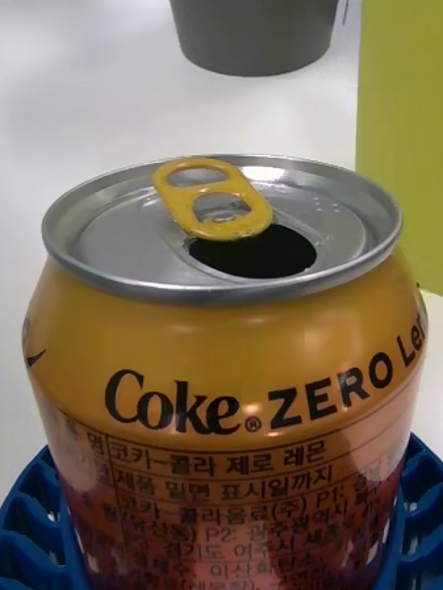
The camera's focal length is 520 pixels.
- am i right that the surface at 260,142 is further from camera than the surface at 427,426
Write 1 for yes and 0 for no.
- 1
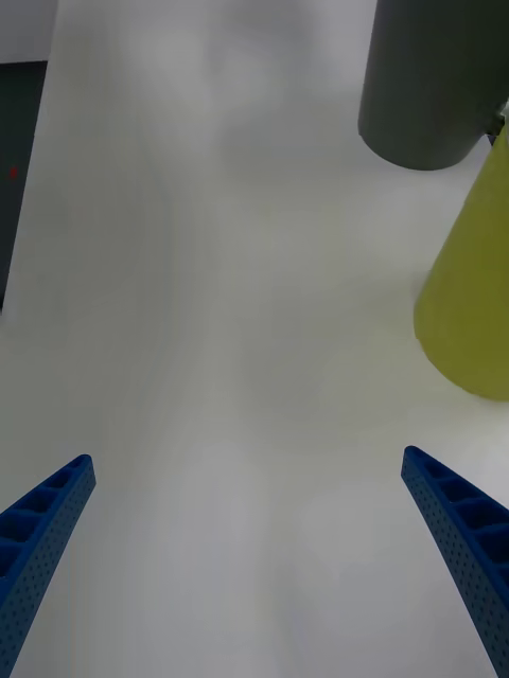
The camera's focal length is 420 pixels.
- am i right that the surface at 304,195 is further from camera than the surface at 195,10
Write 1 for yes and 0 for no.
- 0
